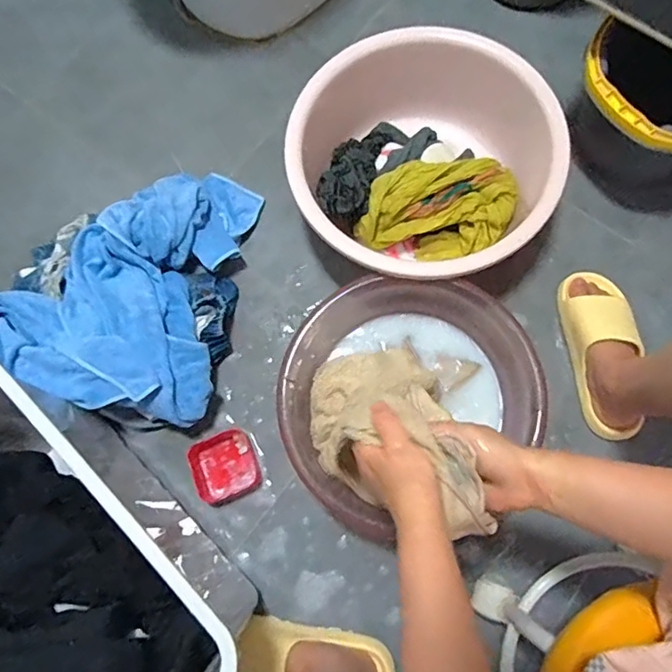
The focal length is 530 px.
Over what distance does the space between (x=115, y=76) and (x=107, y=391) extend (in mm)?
611

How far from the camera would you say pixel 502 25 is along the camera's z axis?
91.9cm

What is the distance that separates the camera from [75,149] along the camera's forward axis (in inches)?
37.25

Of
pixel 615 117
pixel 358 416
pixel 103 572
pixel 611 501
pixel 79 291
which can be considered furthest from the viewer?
pixel 79 291

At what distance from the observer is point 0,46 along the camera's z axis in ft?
3.28

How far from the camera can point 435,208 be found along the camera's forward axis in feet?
2.50

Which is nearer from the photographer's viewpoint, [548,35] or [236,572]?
[236,572]

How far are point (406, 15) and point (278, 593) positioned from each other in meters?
0.95

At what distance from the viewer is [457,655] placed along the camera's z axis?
0.35 m

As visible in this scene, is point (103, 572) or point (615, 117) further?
point (615, 117)

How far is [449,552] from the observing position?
41.6 cm

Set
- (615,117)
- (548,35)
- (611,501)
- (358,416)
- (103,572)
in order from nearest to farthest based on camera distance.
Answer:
(611,501)
(358,416)
(103,572)
(615,117)
(548,35)

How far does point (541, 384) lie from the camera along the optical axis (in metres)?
0.66

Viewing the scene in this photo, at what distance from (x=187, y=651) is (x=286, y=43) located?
0.95 metres

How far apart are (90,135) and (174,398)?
540 mm

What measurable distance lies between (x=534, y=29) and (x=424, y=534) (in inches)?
34.52

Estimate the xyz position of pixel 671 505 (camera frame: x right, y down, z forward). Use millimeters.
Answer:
(243, 122, 369)

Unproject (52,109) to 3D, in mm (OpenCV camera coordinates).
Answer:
(-501, -405, 968)

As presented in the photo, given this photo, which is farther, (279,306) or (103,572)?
(279,306)

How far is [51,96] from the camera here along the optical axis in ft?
3.19

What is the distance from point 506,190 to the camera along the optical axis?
29.66 inches

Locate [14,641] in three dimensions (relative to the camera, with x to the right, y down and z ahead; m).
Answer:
(-0.286, 0.274, 0.494)

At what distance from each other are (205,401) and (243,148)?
44.1cm
